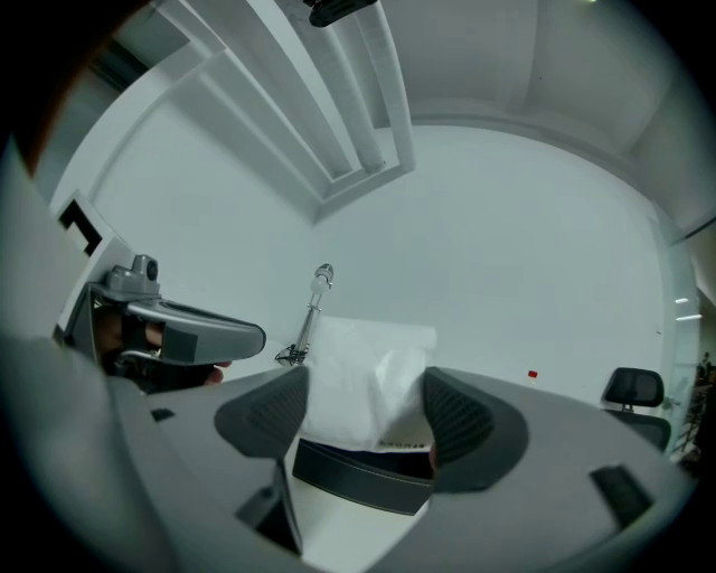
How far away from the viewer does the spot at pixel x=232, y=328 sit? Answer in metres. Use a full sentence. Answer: In this image, the depth of the spot at pixel x=232, y=328 is roughly 0.101 metres.
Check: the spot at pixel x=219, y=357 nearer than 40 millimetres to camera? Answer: No.
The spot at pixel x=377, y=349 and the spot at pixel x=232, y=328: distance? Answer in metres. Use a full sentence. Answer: The vector from the spot at pixel x=377, y=349 to the spot at pixel x=232, y=328 has a length of 0.102 metres.
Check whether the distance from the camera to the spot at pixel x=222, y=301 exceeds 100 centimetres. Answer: No.
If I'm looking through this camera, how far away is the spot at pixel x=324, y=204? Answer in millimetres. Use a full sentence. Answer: The spot at pixel x=324, y=204 is at a depth of 1002 millimetres.
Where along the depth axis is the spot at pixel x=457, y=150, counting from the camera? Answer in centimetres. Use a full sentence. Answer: From the viewpoint of this photo, the spot at pixel x=457, y=150 is 76.5 centimetres away.
